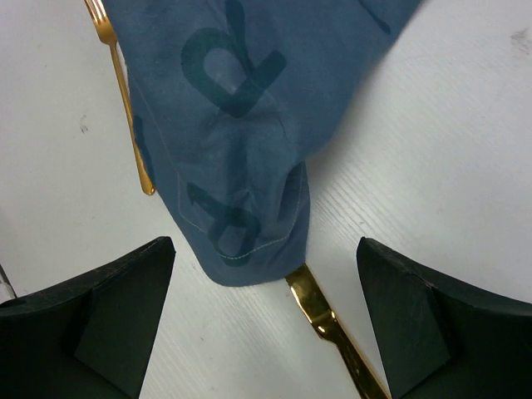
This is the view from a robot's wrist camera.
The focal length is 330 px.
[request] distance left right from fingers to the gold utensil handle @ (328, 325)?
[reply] 1.8 inches right
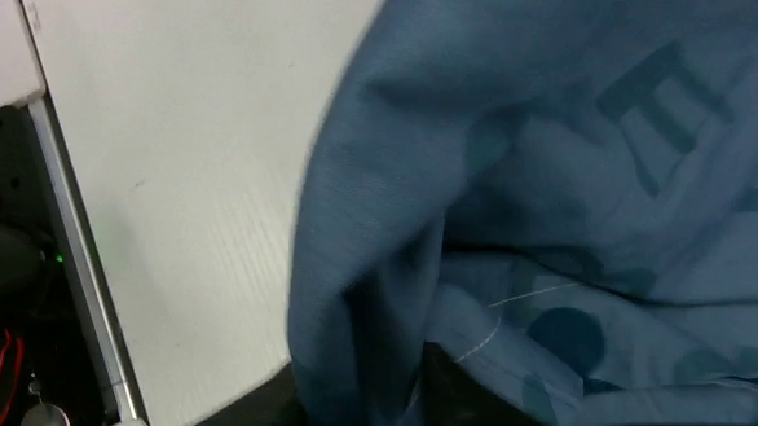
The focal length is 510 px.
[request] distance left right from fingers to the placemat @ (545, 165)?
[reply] 2.6 inches right
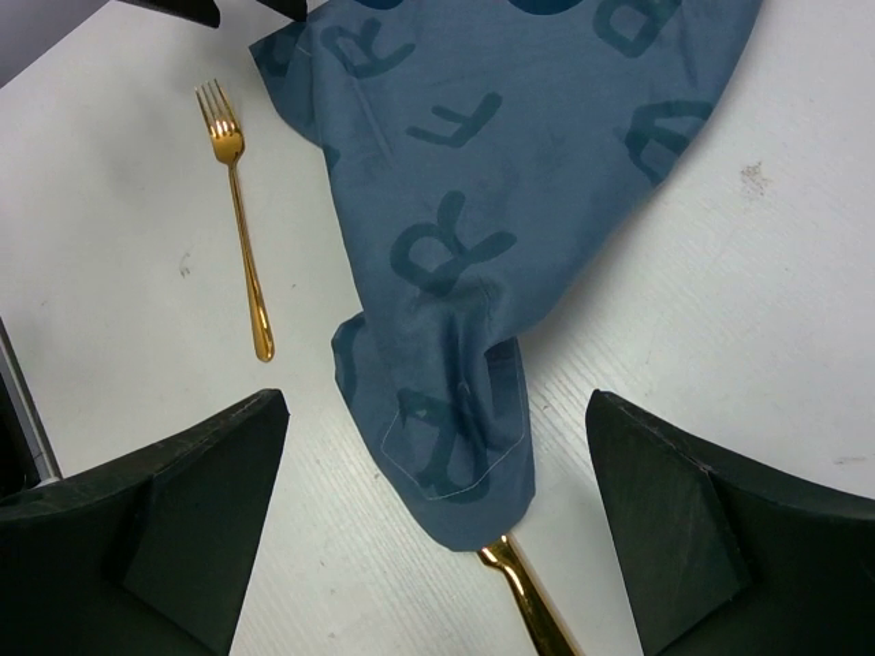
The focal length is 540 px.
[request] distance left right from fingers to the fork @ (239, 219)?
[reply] 5.2 inches left
